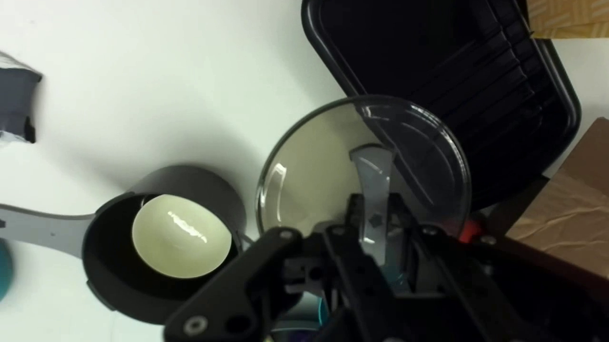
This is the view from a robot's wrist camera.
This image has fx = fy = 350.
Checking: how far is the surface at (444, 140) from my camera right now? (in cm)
18.2 cm

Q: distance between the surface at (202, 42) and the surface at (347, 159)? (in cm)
17.5 cm

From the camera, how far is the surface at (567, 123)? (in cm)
29.1 cm

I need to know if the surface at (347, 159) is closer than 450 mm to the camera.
Yep

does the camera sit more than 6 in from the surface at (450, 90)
Yep

